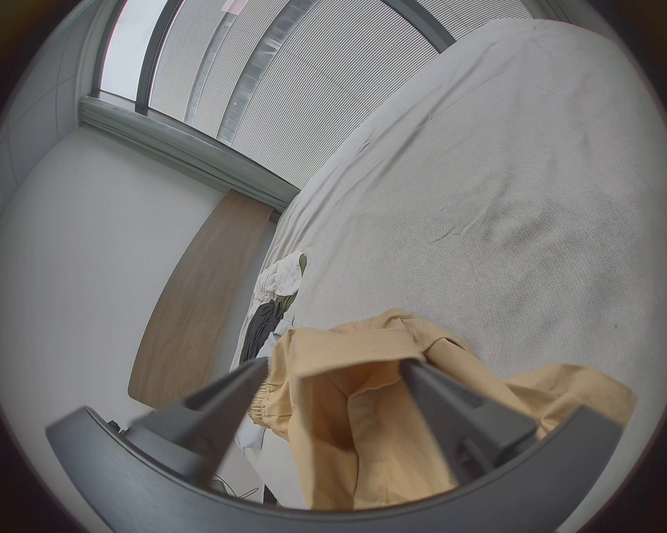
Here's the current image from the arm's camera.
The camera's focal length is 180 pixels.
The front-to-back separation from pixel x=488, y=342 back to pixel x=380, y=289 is 135 millimeters.
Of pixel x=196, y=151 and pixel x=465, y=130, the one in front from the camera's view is pixel x=465, y=130.
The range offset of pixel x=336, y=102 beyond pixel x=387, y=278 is 592 millimeters.
